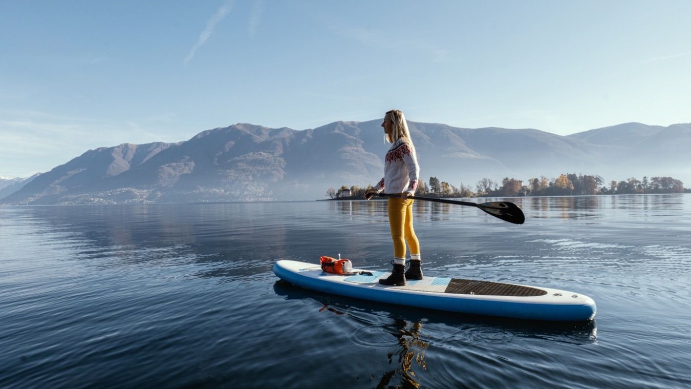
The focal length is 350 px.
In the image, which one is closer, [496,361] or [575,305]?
[496,361]

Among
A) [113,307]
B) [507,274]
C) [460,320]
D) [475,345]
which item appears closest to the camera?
[475,345]

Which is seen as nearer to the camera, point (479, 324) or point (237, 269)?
point (479, 324)

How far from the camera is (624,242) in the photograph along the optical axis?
53.6 ft

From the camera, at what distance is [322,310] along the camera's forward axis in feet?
24.6

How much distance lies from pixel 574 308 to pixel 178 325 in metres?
7.26

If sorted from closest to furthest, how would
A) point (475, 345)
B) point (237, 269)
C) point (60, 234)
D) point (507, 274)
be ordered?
point (475, 345) < point (507, 274) < point (237, 269) < point (60, 234)

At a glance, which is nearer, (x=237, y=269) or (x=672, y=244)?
(x=237, y=269)

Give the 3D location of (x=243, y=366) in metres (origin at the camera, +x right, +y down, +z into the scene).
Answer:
(-1.44, 2.44, 4.91)

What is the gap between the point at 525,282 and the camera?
913 centimetres

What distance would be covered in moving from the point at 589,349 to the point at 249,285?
7879 mm

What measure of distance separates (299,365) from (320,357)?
0.35 metres

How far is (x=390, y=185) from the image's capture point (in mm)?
7883

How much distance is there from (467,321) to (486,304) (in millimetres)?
511

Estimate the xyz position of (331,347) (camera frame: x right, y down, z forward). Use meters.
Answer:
(-0.22, 2.43, 5.51)

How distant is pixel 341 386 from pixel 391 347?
4.44ft

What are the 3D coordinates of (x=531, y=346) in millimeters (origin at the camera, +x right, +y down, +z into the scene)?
(2877, 2351, 5348)

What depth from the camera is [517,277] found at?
32.0 ft

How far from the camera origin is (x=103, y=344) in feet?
19.2

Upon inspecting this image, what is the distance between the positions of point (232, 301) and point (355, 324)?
130 inches

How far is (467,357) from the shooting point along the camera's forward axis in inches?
197

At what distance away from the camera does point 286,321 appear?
6797mm

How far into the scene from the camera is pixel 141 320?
705 centimetres
